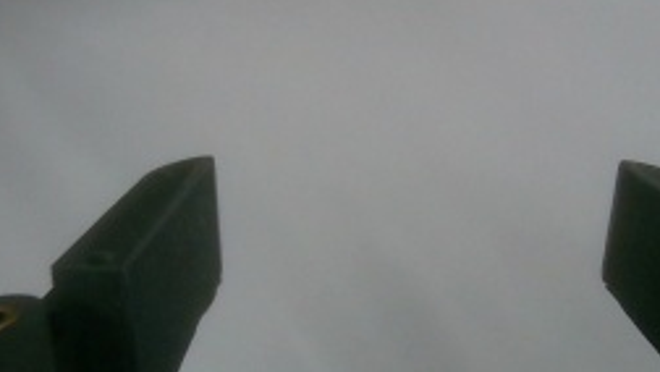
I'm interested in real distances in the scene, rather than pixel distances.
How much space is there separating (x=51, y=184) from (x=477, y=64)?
0.701ft

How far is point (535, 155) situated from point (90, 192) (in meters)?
0.199

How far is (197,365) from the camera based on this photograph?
208mm

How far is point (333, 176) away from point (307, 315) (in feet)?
0.212

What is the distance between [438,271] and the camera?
22.8 cm

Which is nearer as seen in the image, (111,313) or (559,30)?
(111,313)

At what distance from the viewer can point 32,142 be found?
10.46 inches

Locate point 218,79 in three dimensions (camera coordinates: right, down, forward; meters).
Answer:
(-0.056, -0.054, 0.290)

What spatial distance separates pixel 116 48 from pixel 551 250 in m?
0.237

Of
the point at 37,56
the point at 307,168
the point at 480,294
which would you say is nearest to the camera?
the point at 480,294

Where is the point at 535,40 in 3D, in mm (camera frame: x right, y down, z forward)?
(115, -81, 307)

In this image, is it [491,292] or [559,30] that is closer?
[491,292]

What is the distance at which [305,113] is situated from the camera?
275 millimetres

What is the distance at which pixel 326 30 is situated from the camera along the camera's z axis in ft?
1.021

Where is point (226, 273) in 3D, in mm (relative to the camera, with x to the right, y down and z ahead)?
(-40, 34, 228)

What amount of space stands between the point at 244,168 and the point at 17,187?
9.7 cm

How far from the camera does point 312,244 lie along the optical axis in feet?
0.772

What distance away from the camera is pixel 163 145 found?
26.5 cm

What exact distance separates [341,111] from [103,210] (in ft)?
0.379

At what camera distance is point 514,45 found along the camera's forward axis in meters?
0.305

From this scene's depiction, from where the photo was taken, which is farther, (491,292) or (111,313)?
(491,292)

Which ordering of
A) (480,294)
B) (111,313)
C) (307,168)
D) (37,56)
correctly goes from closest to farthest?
(111,313) < (480,294) < (307,168) < (37,56)

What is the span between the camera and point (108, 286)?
67mm
